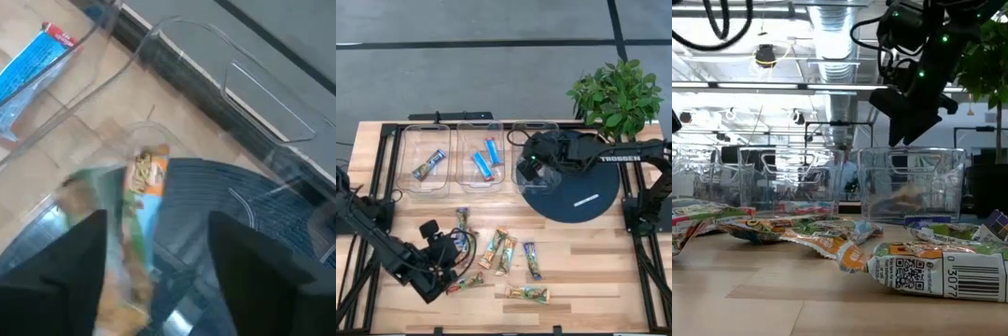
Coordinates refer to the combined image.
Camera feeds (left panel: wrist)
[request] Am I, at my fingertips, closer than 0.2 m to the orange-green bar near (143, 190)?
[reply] yes
